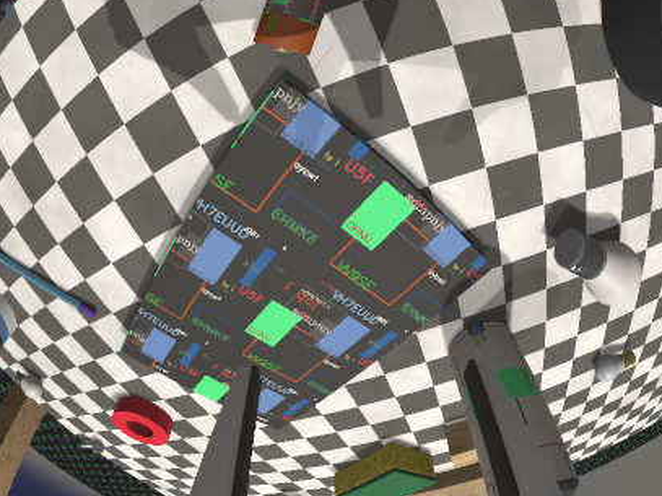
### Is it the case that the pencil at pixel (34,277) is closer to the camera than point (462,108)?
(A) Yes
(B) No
(B) No

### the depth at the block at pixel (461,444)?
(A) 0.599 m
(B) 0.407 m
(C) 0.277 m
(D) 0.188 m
(C) 0.277 m

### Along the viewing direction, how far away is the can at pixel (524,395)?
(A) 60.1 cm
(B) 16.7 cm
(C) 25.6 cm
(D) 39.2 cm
(B) 16.7 cm

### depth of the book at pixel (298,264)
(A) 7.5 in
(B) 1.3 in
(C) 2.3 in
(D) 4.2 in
(A) 7.5 in

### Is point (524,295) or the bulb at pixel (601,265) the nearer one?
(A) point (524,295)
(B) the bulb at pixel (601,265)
(B) the bulb at pixel (601,265)

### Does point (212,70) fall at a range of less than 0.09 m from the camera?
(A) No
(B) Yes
(A) No

